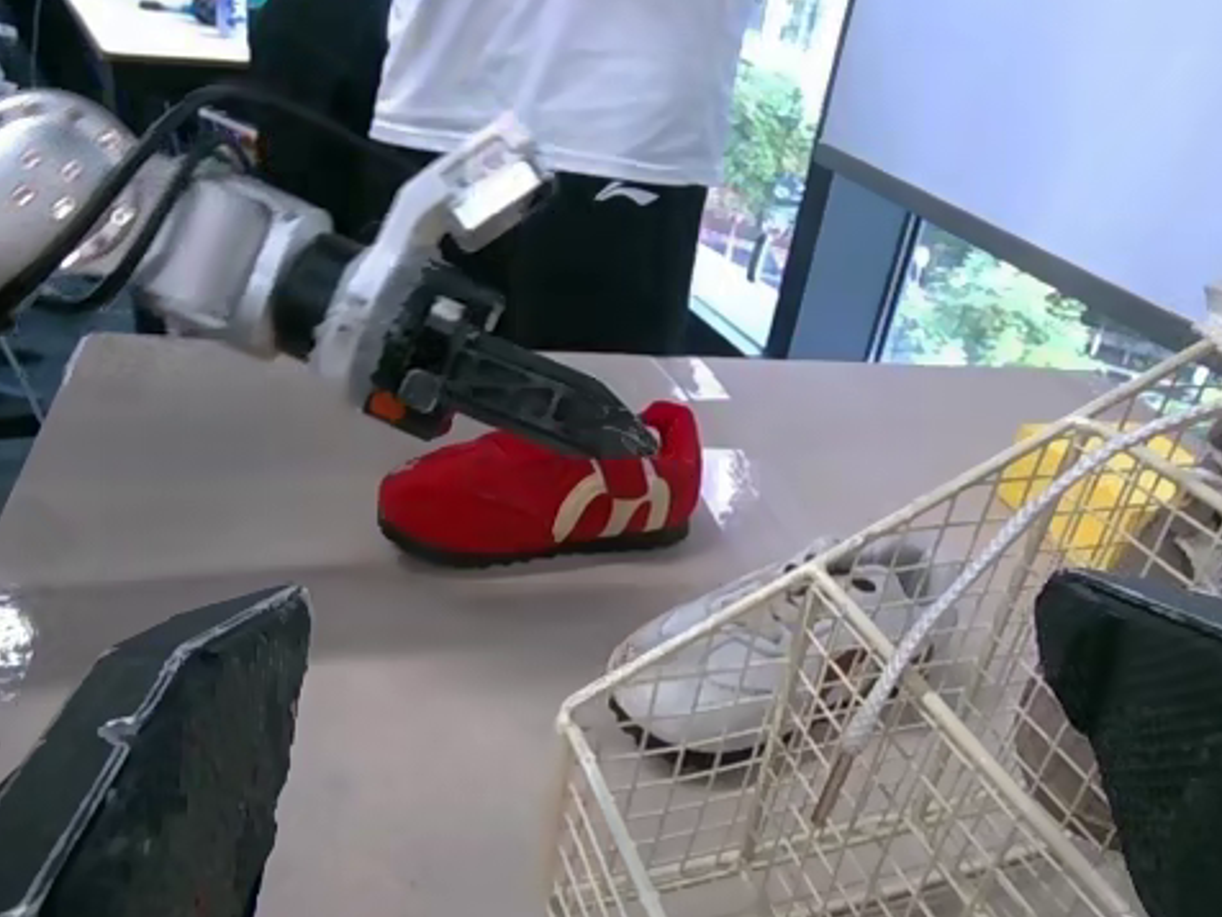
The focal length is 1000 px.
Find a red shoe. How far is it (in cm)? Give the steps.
Pixel: (532, 479)
Endpoints: (378, 524), (702, 466)
Span in pixels = sqrt((702 - 378)^2 + (524 - 466)^2) = 329 px
Actual span ≈ 14.9 cm
Depth = focal length * actual span / span in pixels = 1000 * 14.9 / 329 = 45.3 cm
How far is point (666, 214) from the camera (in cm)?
95.9
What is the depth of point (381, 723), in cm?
37.0
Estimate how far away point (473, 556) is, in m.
0.456
